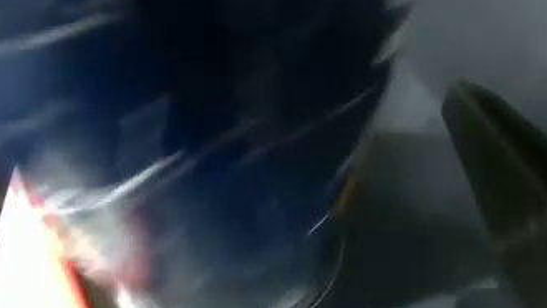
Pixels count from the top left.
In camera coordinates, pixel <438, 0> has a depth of nine inches.
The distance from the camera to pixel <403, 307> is seven inches.
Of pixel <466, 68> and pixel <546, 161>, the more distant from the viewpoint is pixel <466, 68>.
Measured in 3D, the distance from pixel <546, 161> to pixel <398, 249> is three inches.
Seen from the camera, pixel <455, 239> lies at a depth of seven inches.
